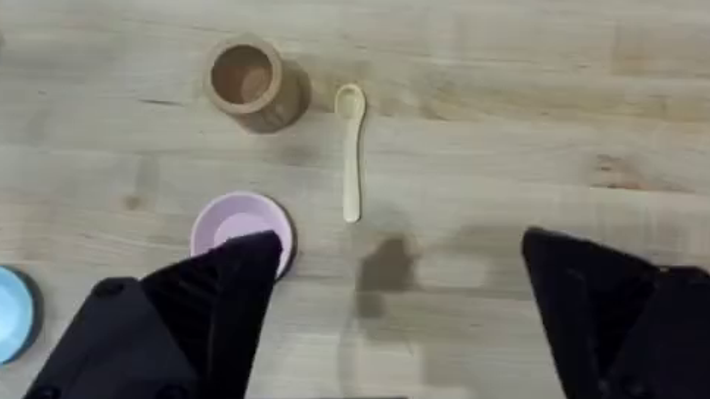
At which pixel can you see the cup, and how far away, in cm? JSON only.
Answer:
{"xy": [247, 82], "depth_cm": 43.5}

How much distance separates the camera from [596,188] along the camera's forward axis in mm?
403

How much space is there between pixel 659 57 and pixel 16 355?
0.556m

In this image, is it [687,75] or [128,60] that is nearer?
[687,75]

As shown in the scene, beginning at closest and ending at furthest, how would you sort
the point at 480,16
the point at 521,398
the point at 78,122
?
the point at 521,398 → the point at 480,16 → the point at 78,122

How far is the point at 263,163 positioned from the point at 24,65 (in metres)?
0.223

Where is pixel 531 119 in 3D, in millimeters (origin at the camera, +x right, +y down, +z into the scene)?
(140, -63, 416)

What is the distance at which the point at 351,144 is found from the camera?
0.427m

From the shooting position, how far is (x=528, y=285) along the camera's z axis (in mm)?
401

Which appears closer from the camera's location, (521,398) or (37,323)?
(521,398)

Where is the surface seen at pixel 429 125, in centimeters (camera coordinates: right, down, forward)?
(5.9, -5.9, 42.5)

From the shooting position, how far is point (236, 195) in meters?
0.427

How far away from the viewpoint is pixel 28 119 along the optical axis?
0.468 meters

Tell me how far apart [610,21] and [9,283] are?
522 mm

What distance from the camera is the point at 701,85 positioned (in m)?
0.403

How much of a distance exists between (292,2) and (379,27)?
0.249ft

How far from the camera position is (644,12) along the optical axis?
0.416 m

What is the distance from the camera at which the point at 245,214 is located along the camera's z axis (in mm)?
429
